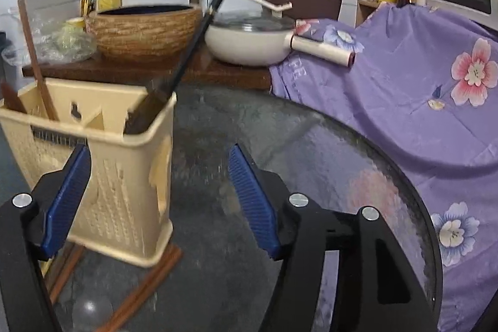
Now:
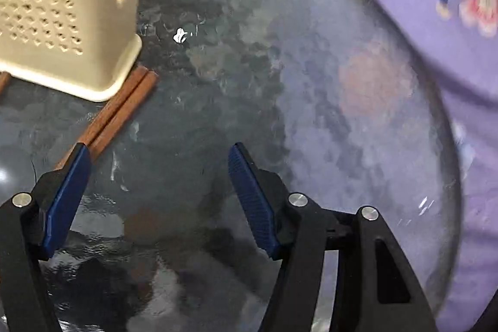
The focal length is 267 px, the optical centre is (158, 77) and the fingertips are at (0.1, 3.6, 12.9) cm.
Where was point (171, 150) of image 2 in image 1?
[198, 286]
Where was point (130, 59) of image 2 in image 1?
[166, 238]
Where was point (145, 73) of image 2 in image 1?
[176, 248]
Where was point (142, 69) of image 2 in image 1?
[174, 245]
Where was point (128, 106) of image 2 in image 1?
[166, 268]
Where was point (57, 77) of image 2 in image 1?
[118, 252]
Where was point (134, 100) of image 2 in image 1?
[169, 265]
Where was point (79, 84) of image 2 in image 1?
[133, 256]
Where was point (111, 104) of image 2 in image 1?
[154, 269]
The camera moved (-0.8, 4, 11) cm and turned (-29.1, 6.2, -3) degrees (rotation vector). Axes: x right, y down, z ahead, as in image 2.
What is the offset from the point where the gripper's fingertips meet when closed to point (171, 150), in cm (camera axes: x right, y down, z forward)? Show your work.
In image 1: (198, 286)
Lens distortion: too large to triangulate
Estimated depth: about 14.0 cm
Right of the camera = (x - centre x) * depth / focal length = (171 - 158) * 14.0 / 267 = 0.7 cm
Down from the camera = (y - centre y) * depth / focal length = (150 - 77) * 14.0 / 267 = 3.8 cm
Offset = (right, down, depth) - fingertips = (0.7, 3.8, 14.0) - (0.1, 3.6, 12.9) = (0.6, 0.2, 1.1) cm
If I closed now, would that point be between the fingertips? maybe
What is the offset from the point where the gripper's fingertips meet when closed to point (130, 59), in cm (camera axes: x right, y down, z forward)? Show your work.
In image 1: (166, 238)
Lens distortion: too large to triangulate
Estimated depth: about 17.2 cm
Right of the camera = (x - centre x) * depth / focal length = (130 - 158) * 17.2 / 267 = -1.8 cm
Down from the camera = (y - centre y) * depth / focal length = (59 - 77) * 17.2 / 267 = -1.2 cm
Offset = (right, down, depth) - fingertips = (-1.8, -1.2, 17.2) - (0.1, 3.6, 12.9) = (-1.9, -4.8, 4.3) cm
If I closed now, would that point be between the fingertips? no
